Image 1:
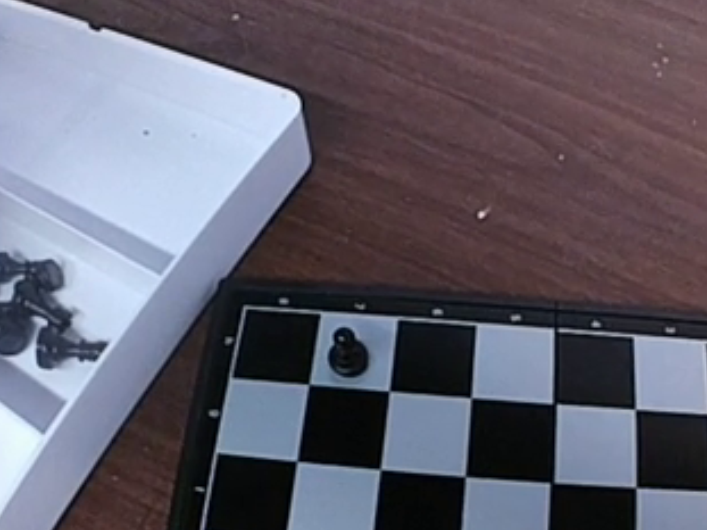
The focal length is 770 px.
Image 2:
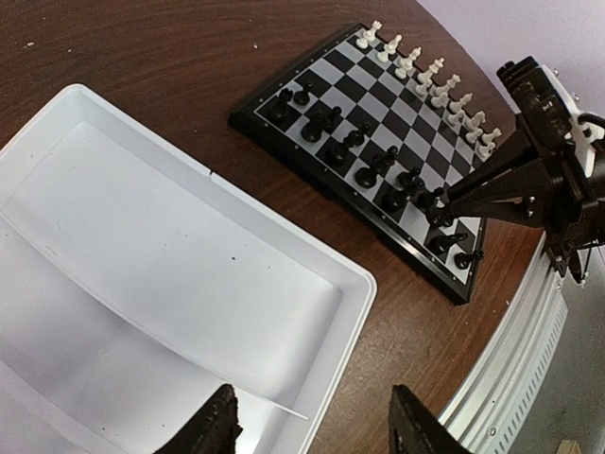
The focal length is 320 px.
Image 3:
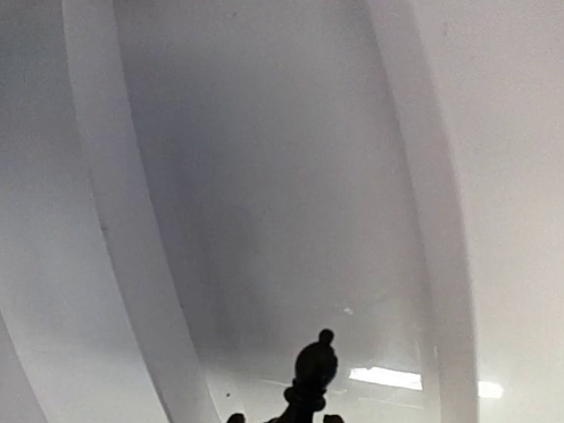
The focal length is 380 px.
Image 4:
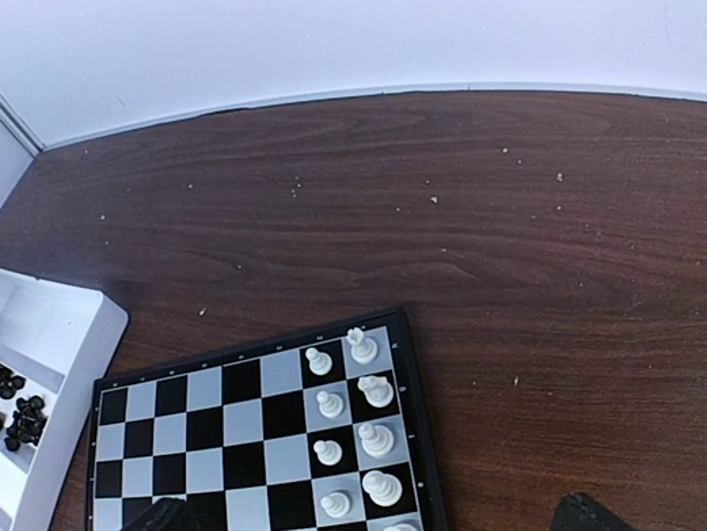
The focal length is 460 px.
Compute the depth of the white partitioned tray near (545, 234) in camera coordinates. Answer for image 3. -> approximately 10.8 centimetres
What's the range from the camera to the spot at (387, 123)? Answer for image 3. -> approximately 10.7 centimetres
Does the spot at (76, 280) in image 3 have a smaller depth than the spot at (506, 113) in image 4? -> yes
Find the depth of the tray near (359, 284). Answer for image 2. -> approximately 22.1 centimetres
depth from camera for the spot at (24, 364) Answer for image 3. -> approximately 12.0 centimetres
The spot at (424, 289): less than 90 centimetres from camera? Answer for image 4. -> yes
